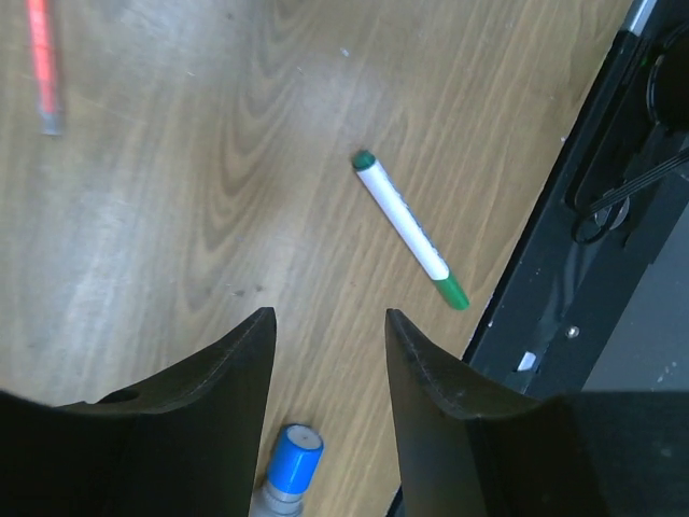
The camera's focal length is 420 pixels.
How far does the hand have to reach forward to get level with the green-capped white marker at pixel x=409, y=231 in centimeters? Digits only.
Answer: 9
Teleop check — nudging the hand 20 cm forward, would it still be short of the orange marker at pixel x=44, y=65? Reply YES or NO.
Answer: NO
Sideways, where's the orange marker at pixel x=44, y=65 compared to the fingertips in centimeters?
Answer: left 12
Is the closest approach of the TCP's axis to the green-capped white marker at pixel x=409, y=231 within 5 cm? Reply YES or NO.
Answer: NO
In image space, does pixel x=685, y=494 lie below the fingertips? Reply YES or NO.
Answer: YES
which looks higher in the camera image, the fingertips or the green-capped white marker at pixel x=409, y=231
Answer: the green-capped white marker at pixel x=409, y=231
